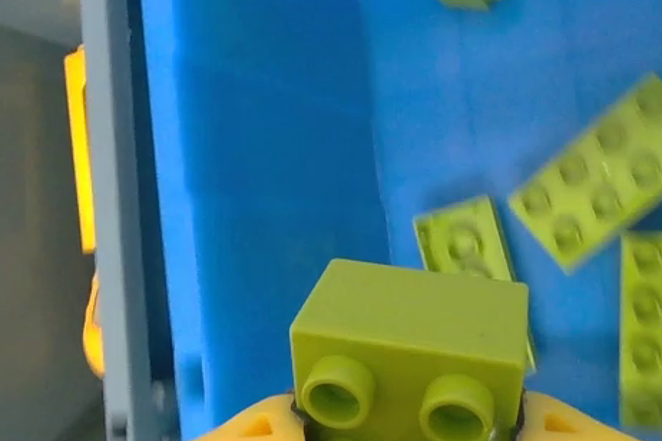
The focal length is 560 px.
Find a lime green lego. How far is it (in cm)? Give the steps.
Position in the image: (625, 165)
Edge pixels: (581, 135), (648, 211)
Size in pixels = √((648 - 581)² + (211 - 135)²) = 101 px
Actual size ≈ 3.3 cm
Distance from the camera = focal length · actual size / size in pixels = 560 · 3.3 / 101 = 18.3 cm
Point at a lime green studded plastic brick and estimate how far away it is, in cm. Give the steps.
Position in the image: (409, 355)
Edge pixels: (305, 411), (516, 411)
Size in pixels = 516 - 305 = 211 px
Actual size ≈ 2.9 cm
Distance from the camera = focal length · actual size / size in pixels = 560 · 2.9 / 211 = 7.7 cm
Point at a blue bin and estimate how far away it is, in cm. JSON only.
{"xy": [331, 105], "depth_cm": 21.1}
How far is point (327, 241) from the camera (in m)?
0.20
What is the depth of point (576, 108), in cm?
20.8
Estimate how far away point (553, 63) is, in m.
0.21
